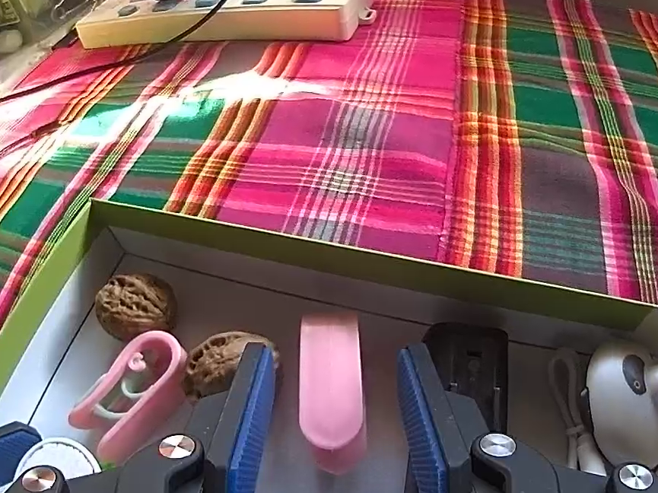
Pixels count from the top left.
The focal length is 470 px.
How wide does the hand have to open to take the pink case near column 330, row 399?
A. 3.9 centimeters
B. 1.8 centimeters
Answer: B
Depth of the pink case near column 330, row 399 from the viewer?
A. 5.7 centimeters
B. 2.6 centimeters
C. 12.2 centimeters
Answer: C
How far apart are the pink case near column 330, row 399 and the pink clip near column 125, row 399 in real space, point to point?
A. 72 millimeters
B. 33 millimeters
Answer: A
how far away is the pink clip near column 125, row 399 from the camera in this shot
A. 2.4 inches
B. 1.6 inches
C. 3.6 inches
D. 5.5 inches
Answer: D
